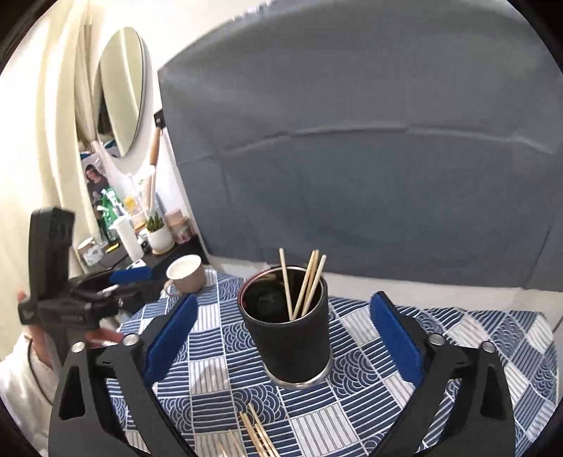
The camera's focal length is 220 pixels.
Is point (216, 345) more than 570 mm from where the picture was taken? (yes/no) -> No.
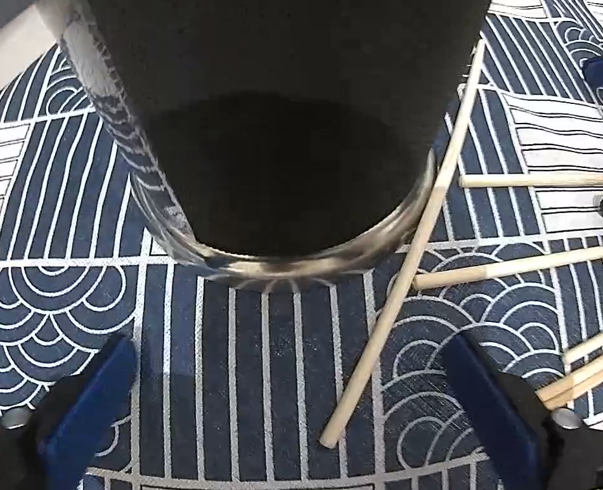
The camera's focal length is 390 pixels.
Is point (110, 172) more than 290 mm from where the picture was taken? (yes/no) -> No.
